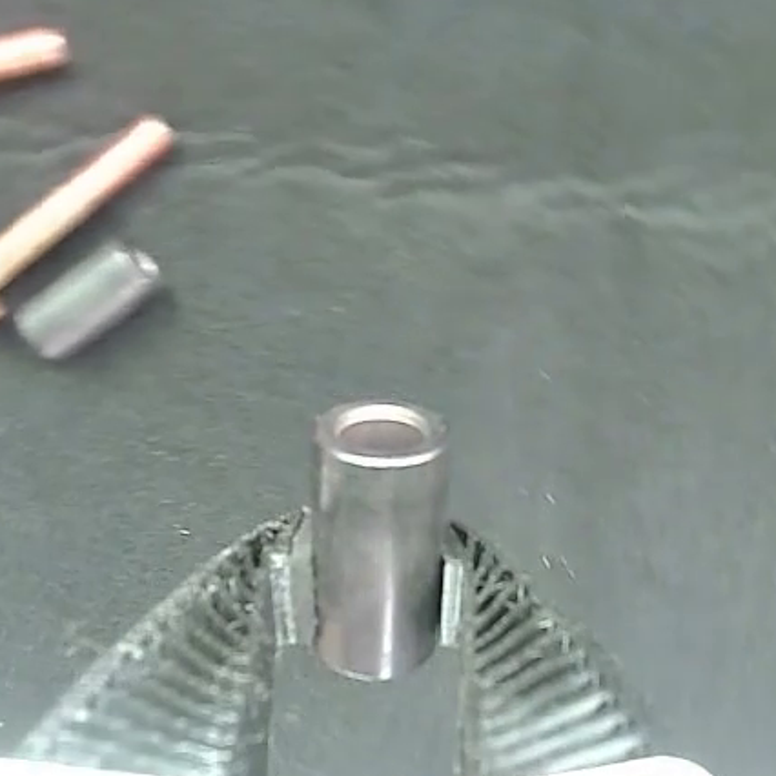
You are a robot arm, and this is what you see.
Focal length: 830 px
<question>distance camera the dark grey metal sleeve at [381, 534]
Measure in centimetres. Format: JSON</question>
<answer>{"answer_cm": 11.1}</answer>
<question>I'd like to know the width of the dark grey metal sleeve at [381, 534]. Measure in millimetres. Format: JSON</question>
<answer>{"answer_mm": 19}</answer>
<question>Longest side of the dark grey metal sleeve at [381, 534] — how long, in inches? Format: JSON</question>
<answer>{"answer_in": 1.6}</answer>
